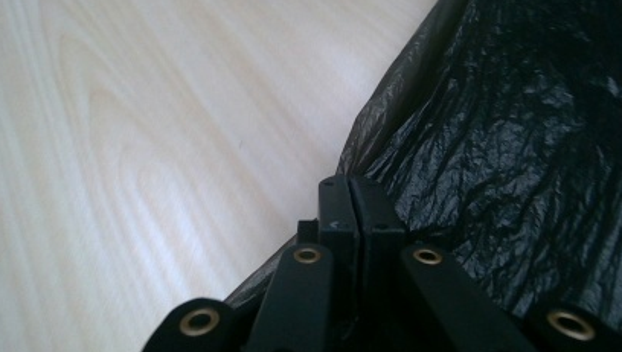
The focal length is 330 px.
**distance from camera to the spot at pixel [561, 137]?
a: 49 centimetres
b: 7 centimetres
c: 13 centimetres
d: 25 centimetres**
c: 13 centimetres

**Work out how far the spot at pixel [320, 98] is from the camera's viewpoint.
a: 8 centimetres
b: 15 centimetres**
b: 15 centimetres

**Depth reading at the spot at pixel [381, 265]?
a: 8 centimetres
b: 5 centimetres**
a: 8 centimetres

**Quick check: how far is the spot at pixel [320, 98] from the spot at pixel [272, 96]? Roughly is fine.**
2 centimetres

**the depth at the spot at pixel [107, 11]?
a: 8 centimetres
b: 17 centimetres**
b: 17 centimetres

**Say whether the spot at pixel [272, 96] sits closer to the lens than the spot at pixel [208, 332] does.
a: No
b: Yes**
a: No

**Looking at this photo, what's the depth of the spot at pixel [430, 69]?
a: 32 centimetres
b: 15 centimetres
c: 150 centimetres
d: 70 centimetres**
b: 15 centimetres

